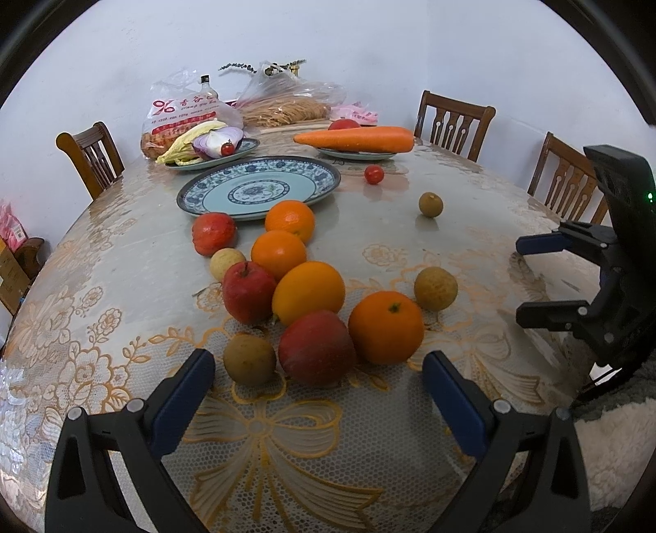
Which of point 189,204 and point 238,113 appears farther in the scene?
point 238,113

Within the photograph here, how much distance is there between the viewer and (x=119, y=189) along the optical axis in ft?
1.115

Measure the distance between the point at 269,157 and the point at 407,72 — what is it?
1449mm

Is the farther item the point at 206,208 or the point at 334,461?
the point at 206,208

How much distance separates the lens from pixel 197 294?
0.150 meters

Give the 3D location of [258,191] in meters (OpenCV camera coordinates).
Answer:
(-0.063, -0.096, 0.254)

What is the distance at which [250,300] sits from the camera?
0.118m

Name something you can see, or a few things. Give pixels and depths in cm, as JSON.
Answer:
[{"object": "empty blue patterned plate", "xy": [259, 190], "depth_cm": 25.8}, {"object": "tan fruit", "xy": [249, 359], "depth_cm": 9.7}, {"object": "red apple", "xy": [317, 347], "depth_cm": 9.2}]

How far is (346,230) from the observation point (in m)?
0.205

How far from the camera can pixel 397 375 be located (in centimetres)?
11.1

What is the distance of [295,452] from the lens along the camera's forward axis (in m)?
0.085

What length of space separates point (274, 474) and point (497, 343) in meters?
0.139

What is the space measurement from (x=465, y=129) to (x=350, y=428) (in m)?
1.264

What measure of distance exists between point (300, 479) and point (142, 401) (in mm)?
66

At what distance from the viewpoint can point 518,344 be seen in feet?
0.385

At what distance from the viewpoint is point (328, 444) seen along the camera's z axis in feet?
0.289

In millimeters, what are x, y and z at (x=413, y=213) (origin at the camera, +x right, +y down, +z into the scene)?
(96, -67, 232)

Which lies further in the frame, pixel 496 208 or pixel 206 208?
pixel 496 208
